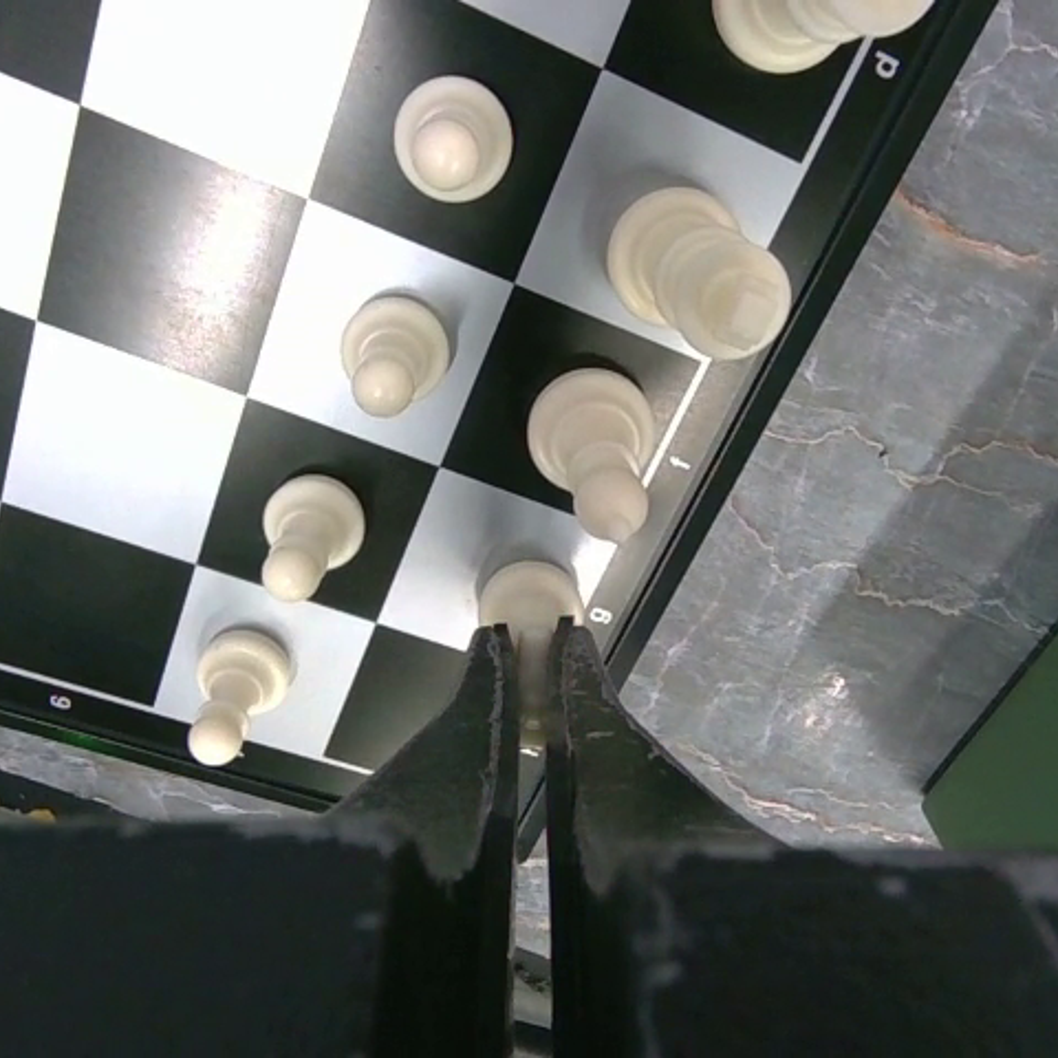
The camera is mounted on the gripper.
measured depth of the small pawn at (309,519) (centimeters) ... 14.8
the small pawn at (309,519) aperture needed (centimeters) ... 1.5
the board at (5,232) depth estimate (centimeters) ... 13.3
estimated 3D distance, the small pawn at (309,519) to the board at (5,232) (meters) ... 0.058
